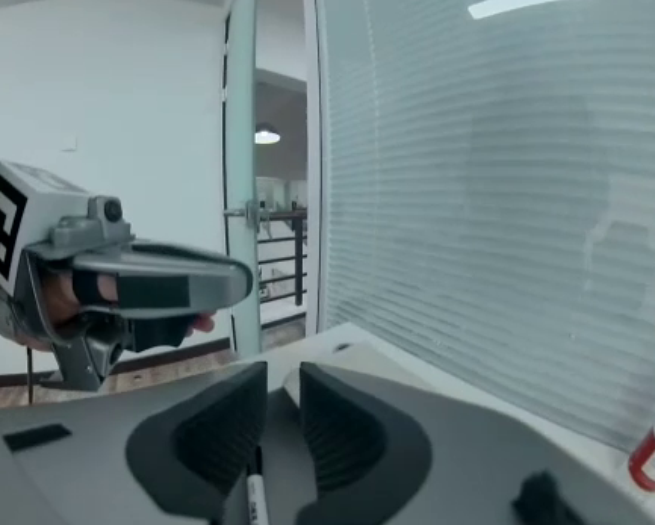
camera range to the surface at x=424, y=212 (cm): 41.5
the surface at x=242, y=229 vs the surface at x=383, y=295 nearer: surface at x=383, y=295
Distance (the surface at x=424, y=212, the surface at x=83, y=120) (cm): 166.0
